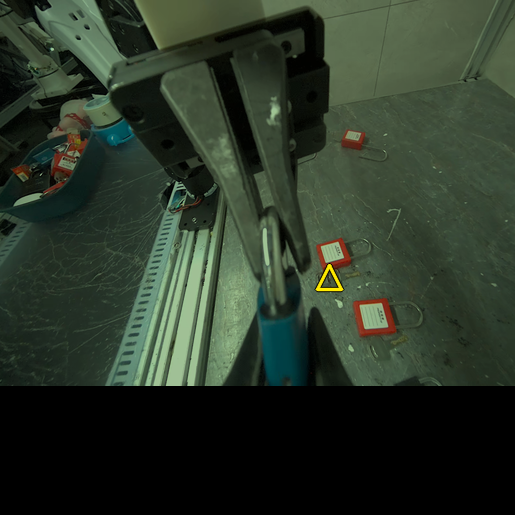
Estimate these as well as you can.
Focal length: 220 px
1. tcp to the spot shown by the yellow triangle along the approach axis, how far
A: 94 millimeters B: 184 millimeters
B: 184 millimeters
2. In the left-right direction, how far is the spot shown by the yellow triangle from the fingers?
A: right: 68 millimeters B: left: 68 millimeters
A: right: 68 millimeters
